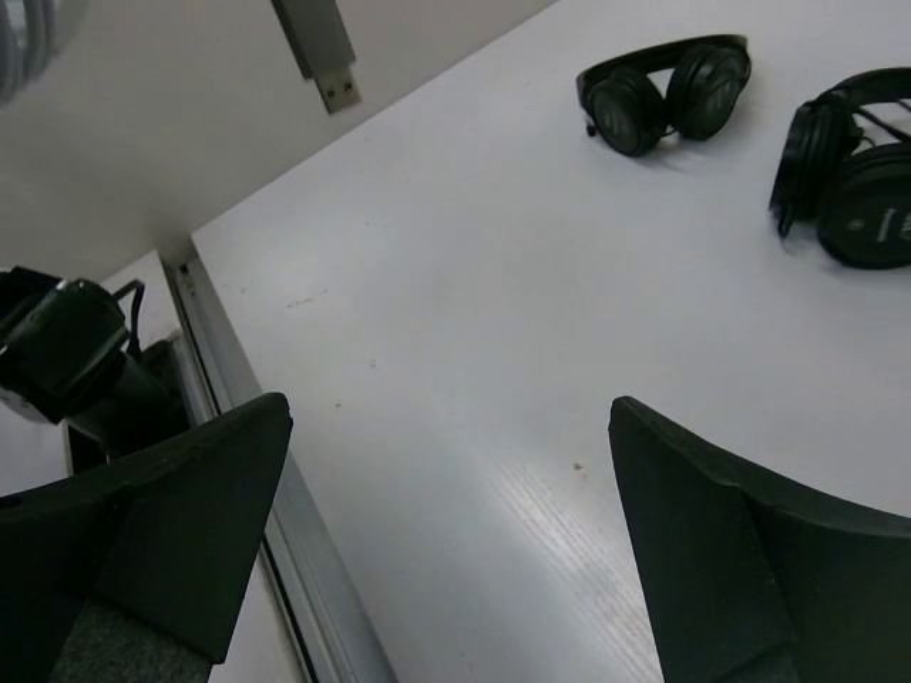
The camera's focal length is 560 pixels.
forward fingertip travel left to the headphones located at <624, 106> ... 35.1 cm
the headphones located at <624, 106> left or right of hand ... right
